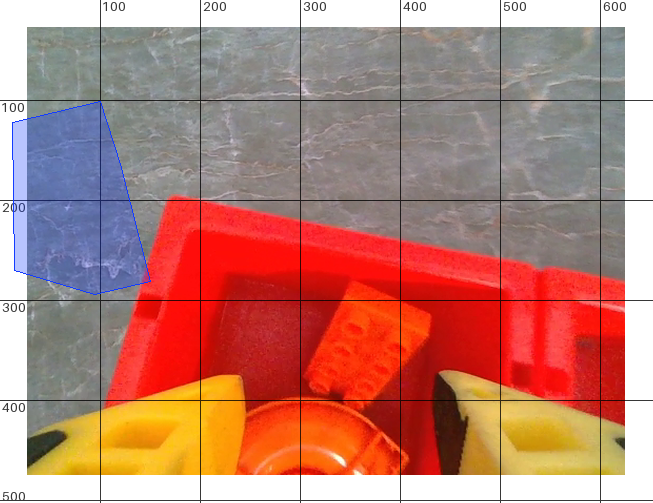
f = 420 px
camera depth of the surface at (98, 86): 222 mm
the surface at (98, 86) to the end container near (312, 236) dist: 174 mm
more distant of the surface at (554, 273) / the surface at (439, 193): the surface at (439, 193)
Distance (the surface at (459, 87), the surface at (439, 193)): 69 mm
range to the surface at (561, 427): 68 mm
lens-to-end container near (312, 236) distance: 129 mm
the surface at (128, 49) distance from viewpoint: 229 mm
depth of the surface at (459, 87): 237 mm
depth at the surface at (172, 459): 62 mm
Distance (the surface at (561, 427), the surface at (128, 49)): 262 mm
